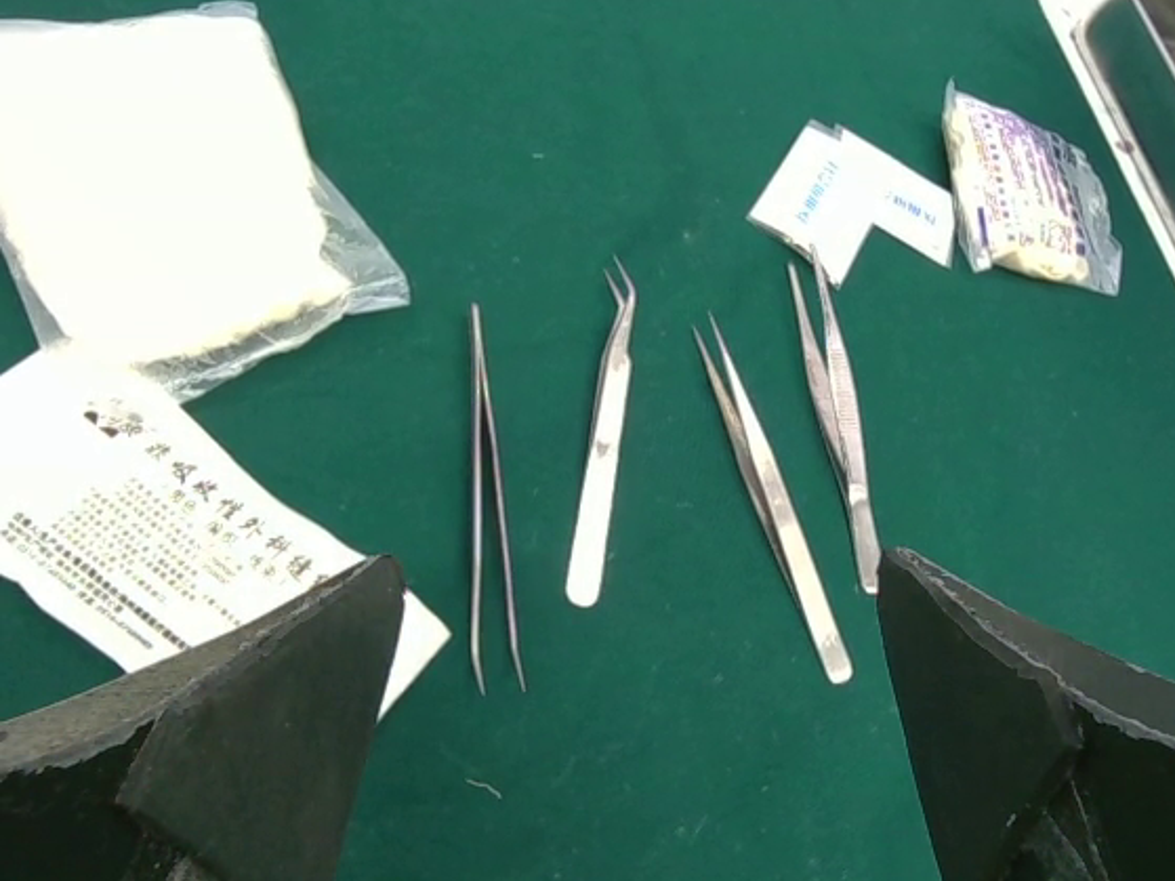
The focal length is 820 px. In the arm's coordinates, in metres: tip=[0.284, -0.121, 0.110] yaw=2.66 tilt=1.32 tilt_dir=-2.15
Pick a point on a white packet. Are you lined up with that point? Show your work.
White packet: pixel (179, 242)
Going straight down, the gripper lands at: (520, 659)
Gap right in the image ≈ -0.107 m
Gap up in the image ≈ 0.099 m
Image right, in the arm's axes = (cos(yaw), sin(yaw)) = (cos(2.66), sin(2.66)) = (-0.886, 0.463)
Image up, in the arm's axes = (-sin(yaw), cos(yaw)) = (-0.463, -0.886)
Move = gap right × image right + gap up × image up = -0.107 × (-0.886, 0.463) + 0.099 × (-0.463, -0.886) = (0.049, -0.137) m
Goal = tip + move = (0.284, -0.121) + (0.049, -0.137) = (0.333, -0.258) m
Distance to move = √(0.049² + (-0.137)²) = 0.145 m
Lined up (within 0.02 m)? 0.145 ≥ 0.02, so no
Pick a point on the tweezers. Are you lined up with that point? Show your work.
Tweezers: pixel (753, 455)
Going straight down, the gripper lands at: (520, 659)
Gap right in the image ≈ 0.075 m
Gap up in the image ≈ 0.075 m
Image right, in the arm's axes = (cos(yaw), sin(yaw)) = (cos(2.66), sin(2.66)) = (-0.886, 0.463)
Image up, in the arm's axes = (-sin(yaw), cos(yaw)) = (-0.463, -0.886)
Move = gap right × image right + gap up × image up = 0.075 × (-0.886, 0.463) + 0.075 × (-0.463, -0.886) = (-0.101, -0.032) m
Goal = tip + move = (0.284, -0.121) + (-0.101, -0.032) = (0.183, -0.153) m
Distance to move = √((-0.101)² + (-0.032)²) = 0.106 m
Lined up (within 0.02 m)? 0.106 ≥ 0.02, so no
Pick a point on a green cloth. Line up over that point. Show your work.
Green cloth: pixel (539, 97)
Going straight down, the gripper lands at: (520, 659)
Gap right in the image ≈ -0.014 m (as if seen from straight overhead; perspective puts the point's pixel right of the landing spot)
Gap up in the image ≈ 0.212 m
Image right, in the arm's axes = (cos(yaw), sin(yaw)) = (cos(2.66), sin(2.66)) = (-0.886, 0.463)
Image up, in the arm's axes = (-sin(yaw), cos(yaw)) = (-0.463, -0.886)
Move = gap right × image right + gap up × image up = -0.014 × (-0.886, 0.463) + 0.212 × (-0.463, -0.886) = (-0.086, -0.194) m
Goal = tip + move = (0.284, -0.121) + (-0.086, -0.194) = (0.198, -0.315) m
Distance to move = √((-0.086)² + (-0.194)²) = 0.212 m
Lined up before the move (within 0.02 m)? 0.212 ≥ 0.02, so no
